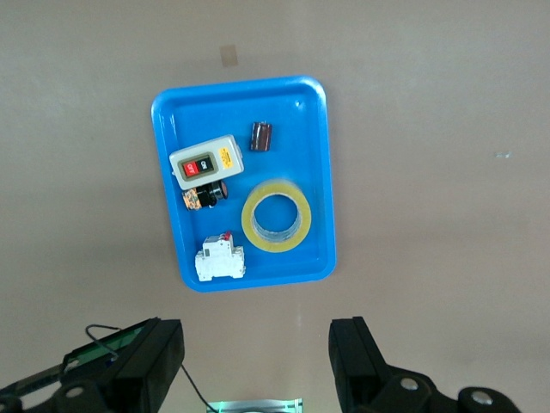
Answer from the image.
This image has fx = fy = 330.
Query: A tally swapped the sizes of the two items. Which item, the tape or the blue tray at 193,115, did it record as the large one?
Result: The tape
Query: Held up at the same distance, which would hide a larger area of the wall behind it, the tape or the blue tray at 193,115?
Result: The blue tray
